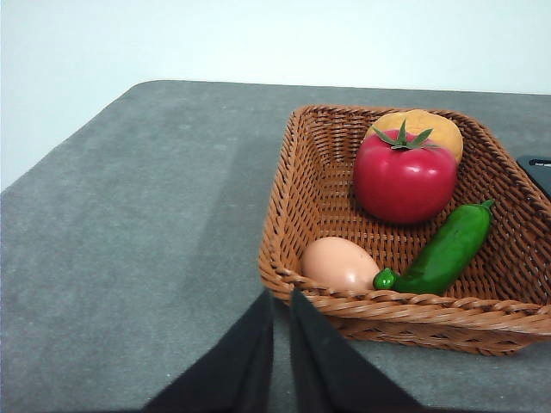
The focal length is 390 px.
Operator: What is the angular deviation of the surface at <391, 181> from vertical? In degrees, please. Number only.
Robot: 13
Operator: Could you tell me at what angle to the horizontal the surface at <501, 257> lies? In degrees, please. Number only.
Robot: 66
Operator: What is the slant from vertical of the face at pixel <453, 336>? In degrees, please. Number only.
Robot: 14
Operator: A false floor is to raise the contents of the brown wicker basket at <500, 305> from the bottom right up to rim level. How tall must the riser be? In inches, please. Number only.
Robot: 2.2
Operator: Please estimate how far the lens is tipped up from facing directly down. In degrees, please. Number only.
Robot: 56
